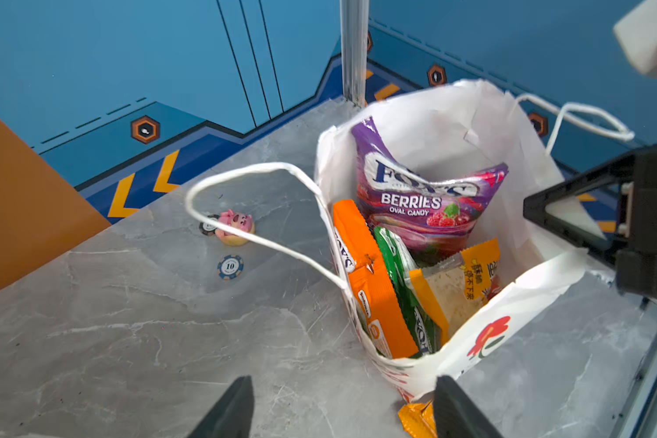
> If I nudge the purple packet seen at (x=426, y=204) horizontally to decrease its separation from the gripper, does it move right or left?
left
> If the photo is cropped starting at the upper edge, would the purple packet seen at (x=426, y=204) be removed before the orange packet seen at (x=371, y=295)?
yes
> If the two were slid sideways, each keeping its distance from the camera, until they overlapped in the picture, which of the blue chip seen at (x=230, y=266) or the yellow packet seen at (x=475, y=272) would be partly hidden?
the blue chip
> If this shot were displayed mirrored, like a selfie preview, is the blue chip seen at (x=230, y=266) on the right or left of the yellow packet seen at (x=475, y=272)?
right
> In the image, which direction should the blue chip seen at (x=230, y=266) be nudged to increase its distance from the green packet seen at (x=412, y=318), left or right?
left
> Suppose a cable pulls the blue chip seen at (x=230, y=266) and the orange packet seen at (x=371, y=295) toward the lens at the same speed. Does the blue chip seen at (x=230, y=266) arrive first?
no
